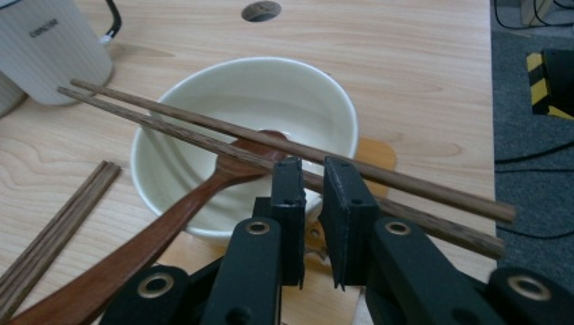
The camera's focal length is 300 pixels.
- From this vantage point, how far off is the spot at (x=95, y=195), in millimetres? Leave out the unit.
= 223
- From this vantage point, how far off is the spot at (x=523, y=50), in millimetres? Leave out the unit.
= 1127
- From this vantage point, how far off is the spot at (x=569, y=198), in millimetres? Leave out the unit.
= 788
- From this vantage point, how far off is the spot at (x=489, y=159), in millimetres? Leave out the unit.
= 208
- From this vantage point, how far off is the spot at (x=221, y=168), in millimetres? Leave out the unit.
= 163
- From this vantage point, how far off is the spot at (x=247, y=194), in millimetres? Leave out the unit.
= 212
